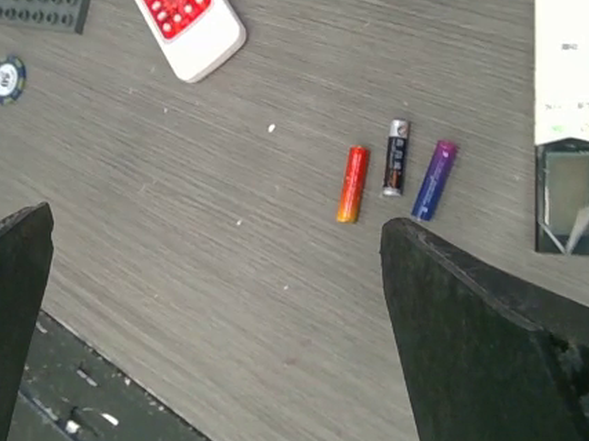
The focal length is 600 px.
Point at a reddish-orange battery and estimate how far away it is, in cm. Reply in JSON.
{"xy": [357, 155], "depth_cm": 33.6}
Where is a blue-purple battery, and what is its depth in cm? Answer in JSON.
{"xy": [426, 200], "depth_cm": 31.6}
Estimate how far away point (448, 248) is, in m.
0.116
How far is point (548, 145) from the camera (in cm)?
27.7
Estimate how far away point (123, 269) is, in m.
0.413
